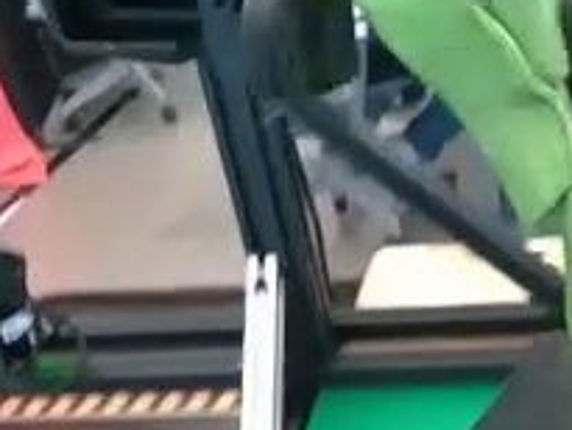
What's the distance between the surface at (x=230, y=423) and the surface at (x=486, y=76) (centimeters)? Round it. 54 centimetres
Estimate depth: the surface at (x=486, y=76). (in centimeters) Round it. 10 centimetres
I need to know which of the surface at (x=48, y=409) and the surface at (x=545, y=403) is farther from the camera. the surface at (x=48, y=409)
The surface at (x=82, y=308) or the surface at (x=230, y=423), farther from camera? the surface at (x=82, y=308)
